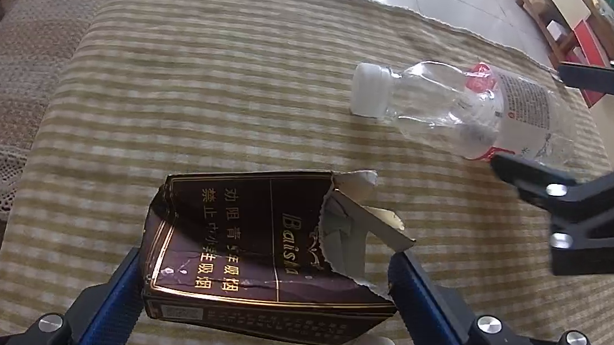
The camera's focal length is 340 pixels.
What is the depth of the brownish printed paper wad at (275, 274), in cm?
10.6
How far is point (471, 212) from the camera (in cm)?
19.0
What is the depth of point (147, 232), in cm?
10.7
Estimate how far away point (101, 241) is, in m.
0.15
